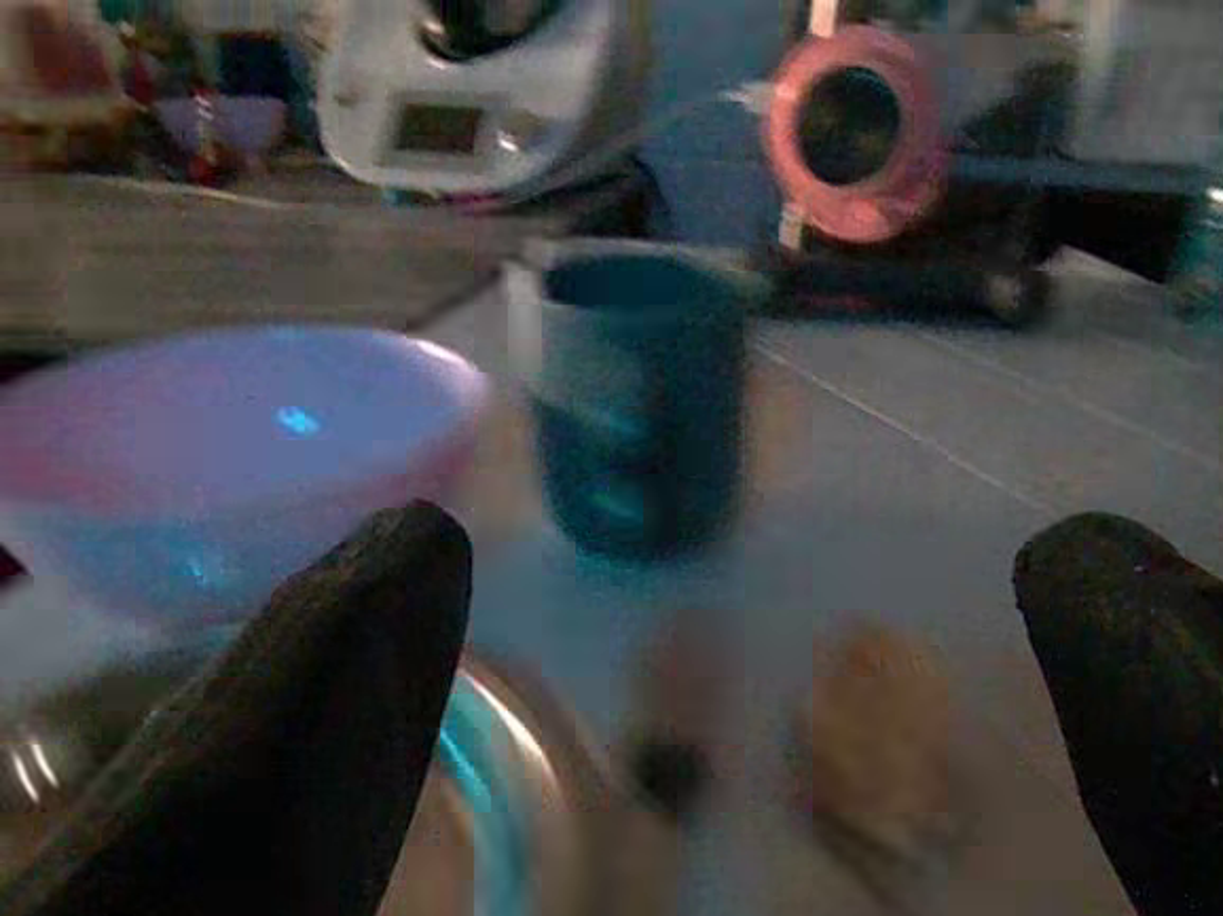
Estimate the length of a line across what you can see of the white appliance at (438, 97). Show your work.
Actual size ≈ 29.6 cm
Edges: (320, 97), (642, 97)
Size in pixels = 642 − 320 = 322 px
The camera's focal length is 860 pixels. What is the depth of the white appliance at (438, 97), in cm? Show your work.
Depth = focal length × actual size ÷ size in pixels = 860 × 29.6 ÷ 322 = 79.1 cm
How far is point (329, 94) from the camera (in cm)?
78.4
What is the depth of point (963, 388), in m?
0.43
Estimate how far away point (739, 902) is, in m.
0.17
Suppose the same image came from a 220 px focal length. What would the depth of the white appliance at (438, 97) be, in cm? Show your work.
Depth = focal length × actual size ÷ size in pixels = 220 × 29.6 ÷ 322 = 20.2 cm
